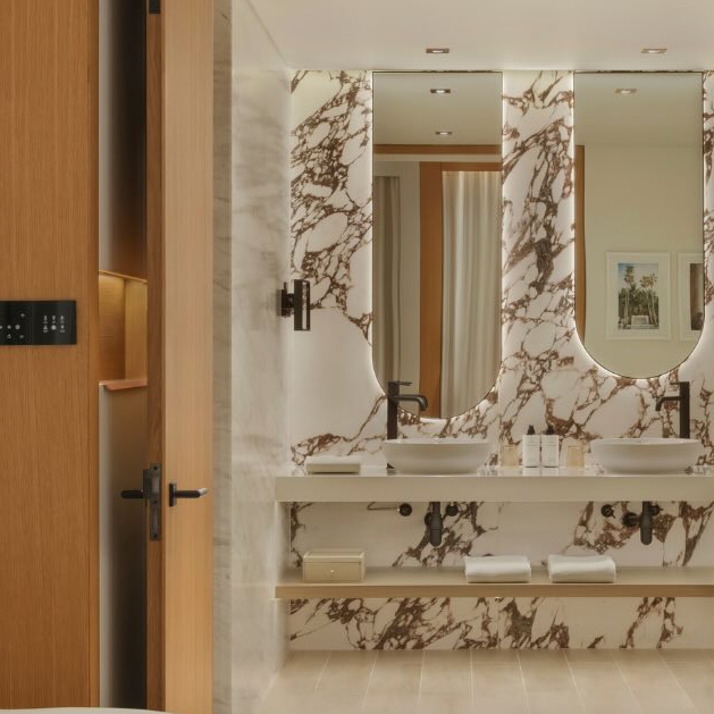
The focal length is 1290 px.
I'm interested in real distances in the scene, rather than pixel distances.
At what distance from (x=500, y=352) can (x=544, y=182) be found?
2.49ft

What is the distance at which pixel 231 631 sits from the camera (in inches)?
163

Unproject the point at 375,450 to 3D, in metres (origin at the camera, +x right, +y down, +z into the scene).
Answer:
(0.08, 0.40, 5.59)

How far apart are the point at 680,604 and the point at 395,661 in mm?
1238

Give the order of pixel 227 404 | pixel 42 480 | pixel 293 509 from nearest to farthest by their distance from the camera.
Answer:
pixel 42 480 < pixel 227 404 < pixel 293 509

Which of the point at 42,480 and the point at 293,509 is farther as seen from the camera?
the point at 293,509

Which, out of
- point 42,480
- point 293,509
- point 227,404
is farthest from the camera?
point 293,509

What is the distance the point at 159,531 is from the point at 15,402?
0.41 meters

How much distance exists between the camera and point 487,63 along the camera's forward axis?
5.40 meters

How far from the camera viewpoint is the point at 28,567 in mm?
2678

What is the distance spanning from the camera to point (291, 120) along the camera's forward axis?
5.54 meters

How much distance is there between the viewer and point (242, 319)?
14.6ft

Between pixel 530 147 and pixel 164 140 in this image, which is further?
pixel 530 147

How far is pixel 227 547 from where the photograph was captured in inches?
164

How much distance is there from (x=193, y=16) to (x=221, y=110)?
108 cm

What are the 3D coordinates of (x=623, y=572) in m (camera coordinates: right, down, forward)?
(1.11, 0.90, 5.38)

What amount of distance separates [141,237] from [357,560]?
7.55ft

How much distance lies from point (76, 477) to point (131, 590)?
486 millimetres

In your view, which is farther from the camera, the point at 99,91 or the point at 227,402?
the point at 227,402

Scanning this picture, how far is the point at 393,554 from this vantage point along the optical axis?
5502mm

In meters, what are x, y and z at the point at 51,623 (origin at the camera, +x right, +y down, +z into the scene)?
(-0.63, 0.55, 2.68)

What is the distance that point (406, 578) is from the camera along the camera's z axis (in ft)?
17.4

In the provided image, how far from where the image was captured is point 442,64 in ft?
17.8
